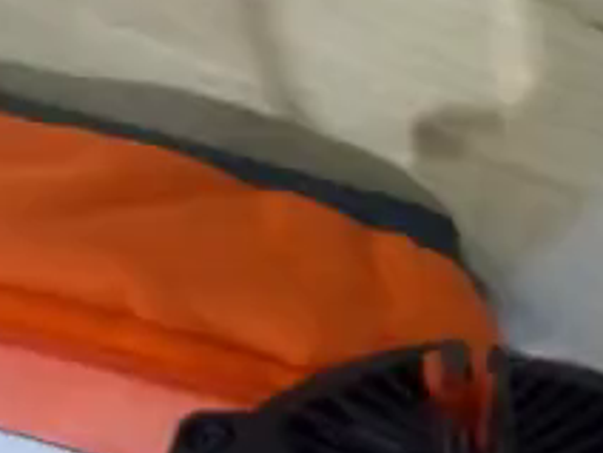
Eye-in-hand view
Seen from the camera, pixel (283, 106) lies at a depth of 28.4 cm.
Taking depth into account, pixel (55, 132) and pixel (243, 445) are 13.0 cm apart.
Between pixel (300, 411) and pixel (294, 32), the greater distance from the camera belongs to pixel (294, 32).
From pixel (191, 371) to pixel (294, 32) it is 10.3 cm.
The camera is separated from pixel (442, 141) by 27.7 cm.
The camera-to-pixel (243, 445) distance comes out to 14.2 cm.
